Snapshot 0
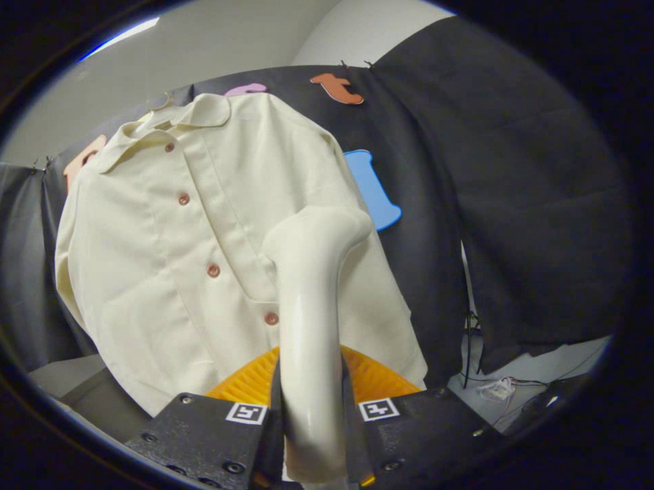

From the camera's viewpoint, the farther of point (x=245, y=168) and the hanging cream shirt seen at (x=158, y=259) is point (x=245, y=168).
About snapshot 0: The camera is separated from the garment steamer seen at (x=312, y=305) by 11.7 cm.
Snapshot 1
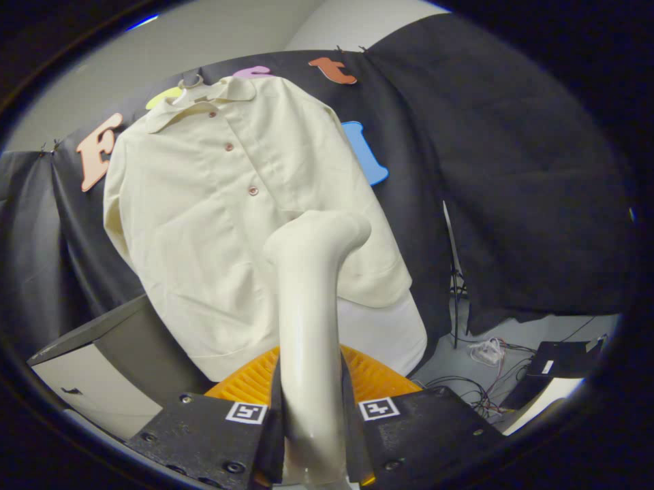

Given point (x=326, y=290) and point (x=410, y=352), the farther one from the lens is point (x=410, y=352).
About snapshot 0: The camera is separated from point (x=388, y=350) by 22.0 cm.
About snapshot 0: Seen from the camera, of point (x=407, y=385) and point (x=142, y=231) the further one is point (x=142, y=231).
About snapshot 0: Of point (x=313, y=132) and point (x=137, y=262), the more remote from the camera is point (x=313, y=132).
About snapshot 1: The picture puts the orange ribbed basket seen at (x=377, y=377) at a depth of 9.2 cm.
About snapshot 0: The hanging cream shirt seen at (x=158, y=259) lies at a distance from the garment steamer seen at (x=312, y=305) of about 18.6 cm.
